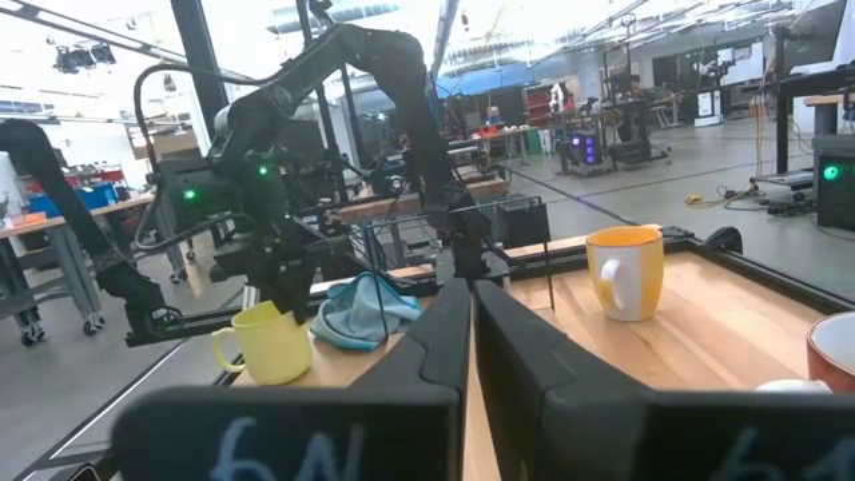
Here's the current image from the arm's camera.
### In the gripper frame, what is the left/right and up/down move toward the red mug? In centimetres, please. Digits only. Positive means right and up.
[22.7, -8.3]

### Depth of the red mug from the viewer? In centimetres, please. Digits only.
25.3

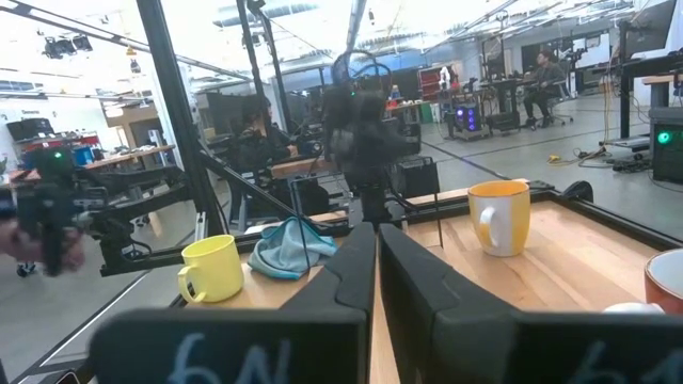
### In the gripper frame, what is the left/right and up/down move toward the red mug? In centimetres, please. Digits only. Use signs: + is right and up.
[22.7, -8.3]

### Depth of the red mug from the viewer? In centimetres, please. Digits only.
25.2

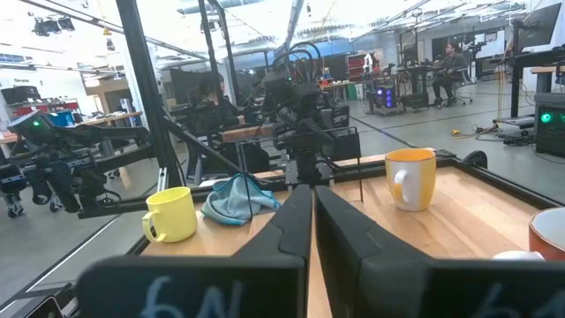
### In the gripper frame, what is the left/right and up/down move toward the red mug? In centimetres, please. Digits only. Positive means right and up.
[22.6, -8.4]

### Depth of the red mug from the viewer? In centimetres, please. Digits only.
25.3

